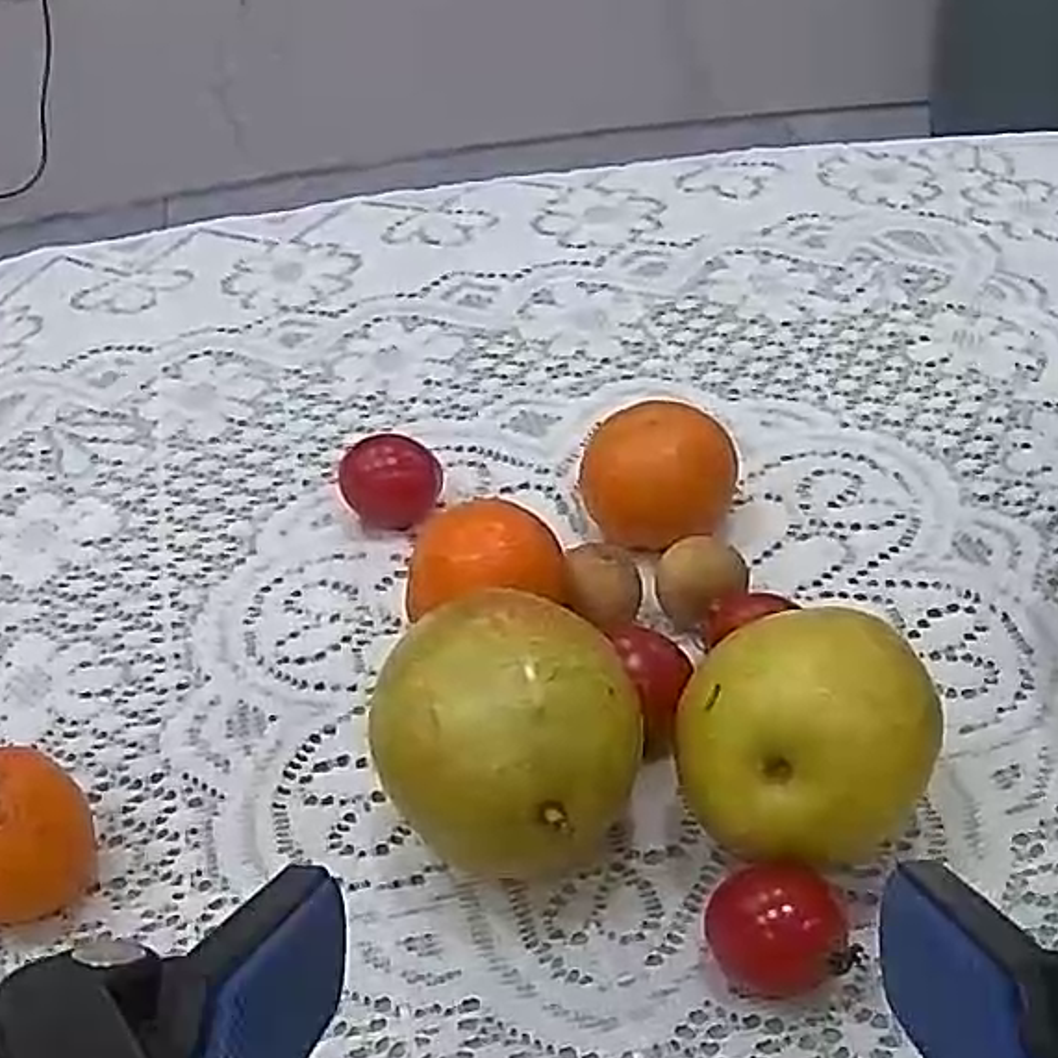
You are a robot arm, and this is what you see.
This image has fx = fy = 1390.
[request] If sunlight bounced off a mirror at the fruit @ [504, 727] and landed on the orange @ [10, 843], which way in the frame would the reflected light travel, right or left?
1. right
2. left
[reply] 2
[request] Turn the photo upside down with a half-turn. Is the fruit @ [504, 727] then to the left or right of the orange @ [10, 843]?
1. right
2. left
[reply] 2
